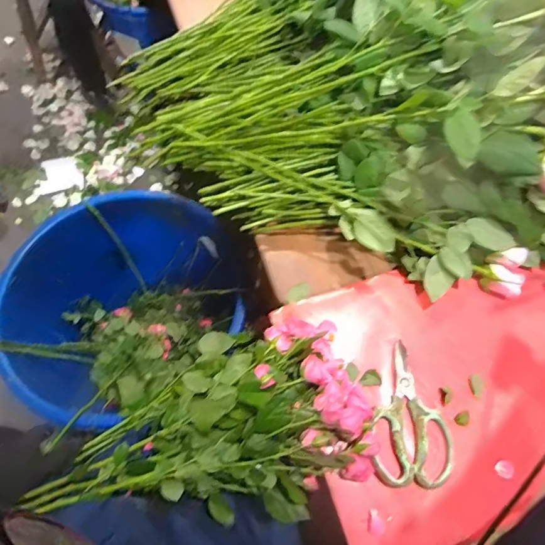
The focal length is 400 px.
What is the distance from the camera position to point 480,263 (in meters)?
0.54

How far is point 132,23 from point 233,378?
135.5 centimetres

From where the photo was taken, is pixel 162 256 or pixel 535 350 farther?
pixel 162 256

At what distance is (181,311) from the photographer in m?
1.08

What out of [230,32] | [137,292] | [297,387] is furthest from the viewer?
[137,292]

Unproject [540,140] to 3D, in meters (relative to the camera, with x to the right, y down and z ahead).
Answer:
(0.316, -0.155, 0.466)

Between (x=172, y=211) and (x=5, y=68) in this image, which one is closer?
(x=172, y=211)

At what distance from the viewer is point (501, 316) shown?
528 mm

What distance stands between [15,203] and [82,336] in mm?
861

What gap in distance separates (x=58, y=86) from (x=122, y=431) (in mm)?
1856

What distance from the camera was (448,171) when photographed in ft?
1.64

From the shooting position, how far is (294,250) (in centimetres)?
57.9

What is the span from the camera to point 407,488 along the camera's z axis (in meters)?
0.44

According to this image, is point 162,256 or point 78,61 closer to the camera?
point 162,256

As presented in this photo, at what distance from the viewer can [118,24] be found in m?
1.34

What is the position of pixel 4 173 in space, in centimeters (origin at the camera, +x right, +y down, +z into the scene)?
(-110.0, -40.5, 162.5)

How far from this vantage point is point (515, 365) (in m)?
0.50

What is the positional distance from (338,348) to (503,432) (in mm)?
212

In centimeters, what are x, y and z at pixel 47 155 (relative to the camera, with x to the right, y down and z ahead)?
(-95.3, -49.6, 167.8)

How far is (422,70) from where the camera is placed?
47.8cm

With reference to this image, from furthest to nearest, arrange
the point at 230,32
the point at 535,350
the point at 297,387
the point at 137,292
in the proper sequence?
1. the point at 137,292
2. the point at 230,32
3. the point at 535,350
4. the point at 297,387

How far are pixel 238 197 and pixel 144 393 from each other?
36.8 centimetres

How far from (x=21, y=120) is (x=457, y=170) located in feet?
6.61
